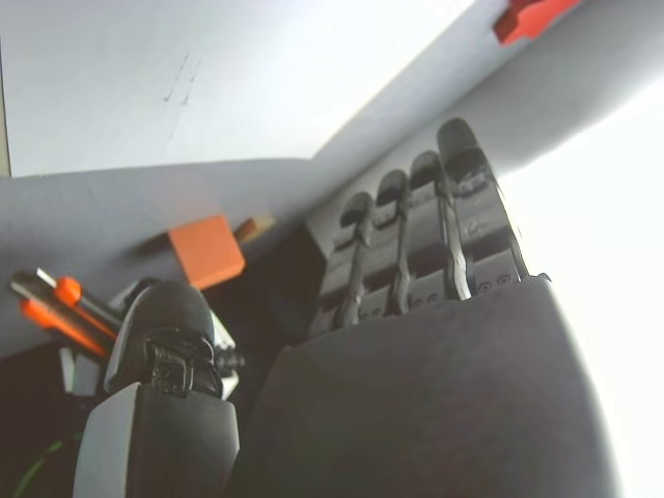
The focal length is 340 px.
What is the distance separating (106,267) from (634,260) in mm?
558

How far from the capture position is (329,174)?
16.14 inches

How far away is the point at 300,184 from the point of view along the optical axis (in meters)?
0.392

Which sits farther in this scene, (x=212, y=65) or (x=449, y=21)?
(x=449, y=21)

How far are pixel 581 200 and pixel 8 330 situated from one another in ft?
2.271

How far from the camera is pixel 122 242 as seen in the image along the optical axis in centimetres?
32.7

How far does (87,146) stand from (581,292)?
1.509 ft

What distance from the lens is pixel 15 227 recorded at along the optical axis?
22.5 cm

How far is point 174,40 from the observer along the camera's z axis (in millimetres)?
140

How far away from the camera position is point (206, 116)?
0.649 ft

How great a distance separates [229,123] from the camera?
0.704 ft

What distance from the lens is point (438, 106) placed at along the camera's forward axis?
1.183 feet

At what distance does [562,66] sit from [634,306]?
25.8 cm

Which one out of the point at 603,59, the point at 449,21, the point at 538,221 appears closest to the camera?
the point at 449,21

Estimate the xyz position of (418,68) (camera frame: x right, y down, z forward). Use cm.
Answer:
(4.9, -15.1, 26.2)

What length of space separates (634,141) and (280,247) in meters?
0.557

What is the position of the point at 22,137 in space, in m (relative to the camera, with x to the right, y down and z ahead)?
(-0.151, -0.058, 0.151)

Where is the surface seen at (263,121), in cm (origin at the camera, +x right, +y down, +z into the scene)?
(-6.2, -9.6, 23.0)

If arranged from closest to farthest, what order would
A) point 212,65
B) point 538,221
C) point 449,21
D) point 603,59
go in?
point 212,65
point 449,21
point 603,59
point 538,221

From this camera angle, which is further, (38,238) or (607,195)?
(607,195)

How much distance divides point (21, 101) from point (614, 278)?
0.482 meters

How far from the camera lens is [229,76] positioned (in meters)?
0.174

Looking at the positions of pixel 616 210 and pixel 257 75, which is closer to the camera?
pixel 257 75
